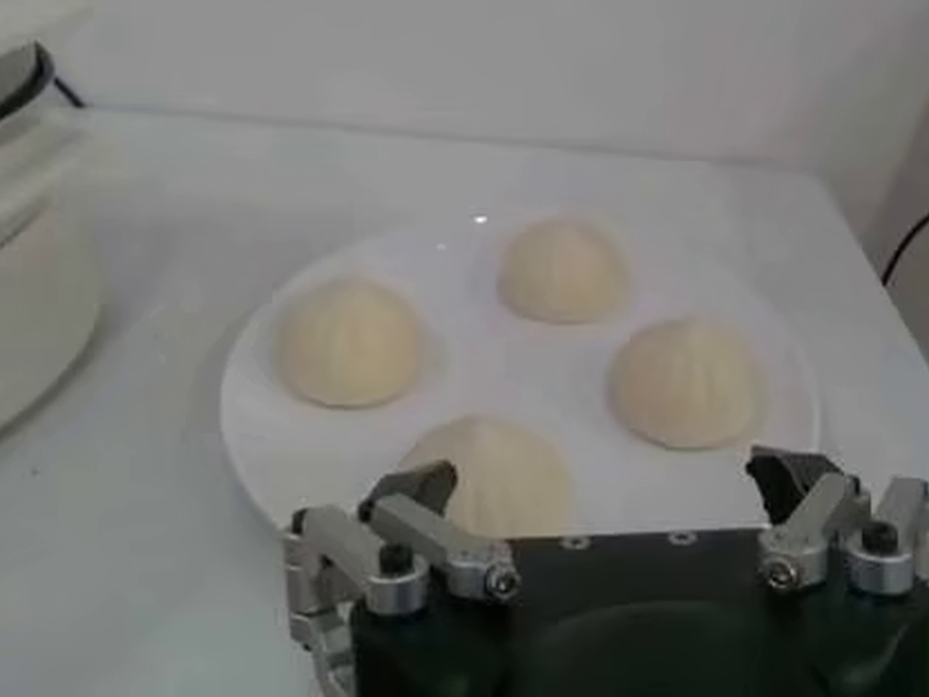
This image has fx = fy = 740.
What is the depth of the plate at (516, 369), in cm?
39.8
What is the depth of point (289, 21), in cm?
66.9
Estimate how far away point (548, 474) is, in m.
0.317
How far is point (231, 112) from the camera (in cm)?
72.5
